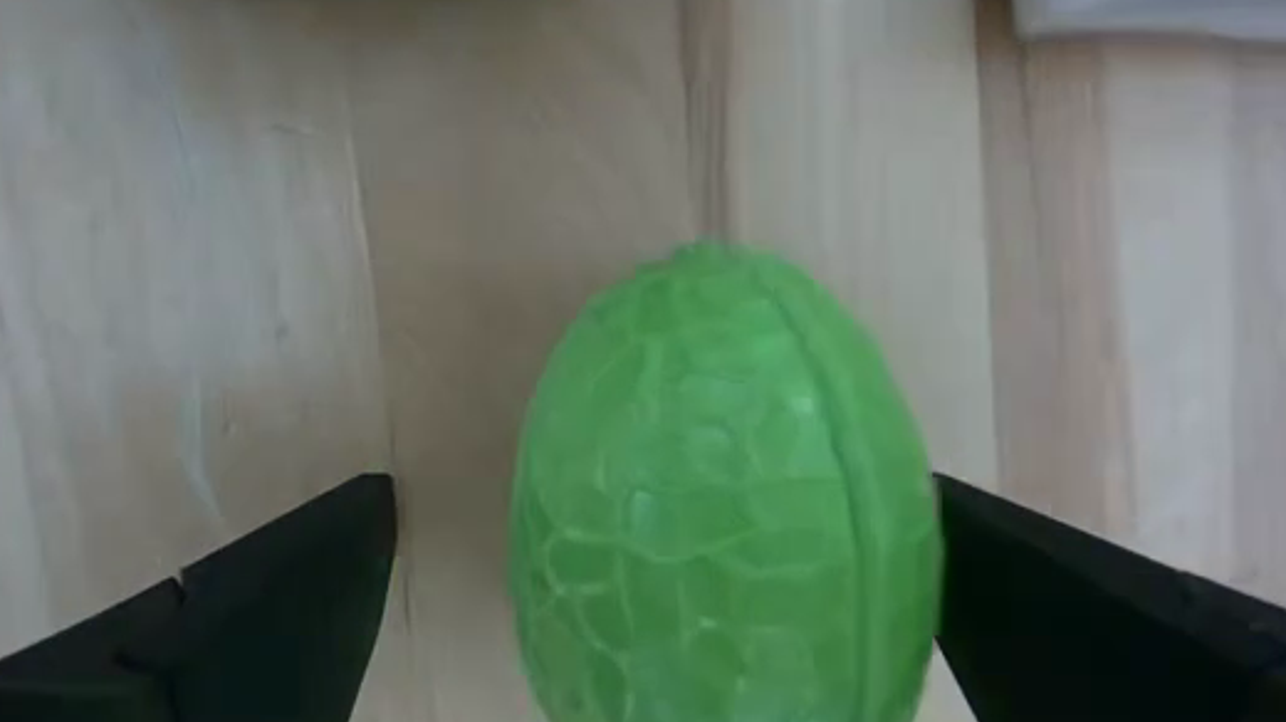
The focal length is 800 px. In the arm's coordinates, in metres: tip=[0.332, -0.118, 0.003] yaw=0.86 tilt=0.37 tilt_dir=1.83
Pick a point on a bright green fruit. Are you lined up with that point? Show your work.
Bright green fruit: at (725, 569)
Spot straight below the gripper: (656, 515)
Error right in the image ≈ -0.003 m
Error up in the image ≈ 0.002 m
Image right, in the arm's axes = (cos(yaw), sin(yaw)) = (cos(0.86), sin(0.86)) = (0.652, 0.758)
Image up, in the arm's axes = (-sin(yaw), cos(yaw)) = (-0.758, 0.652)
Move = error right × image right + error up × image up = -0.003 × (0.652, 0.758) + 0.002 × (-0.758, 0.652) = (-0.003, -0.001) m
New position = tip + move = (0.332, -0.118) + (-0.003, -0.001) = (0.329, -0.119) m
Distance to move = √((-0.003)² + (-0.001)²) = 0.003 m
Lined up (within 0.02 m)? 0.003 < 0.02, so yes
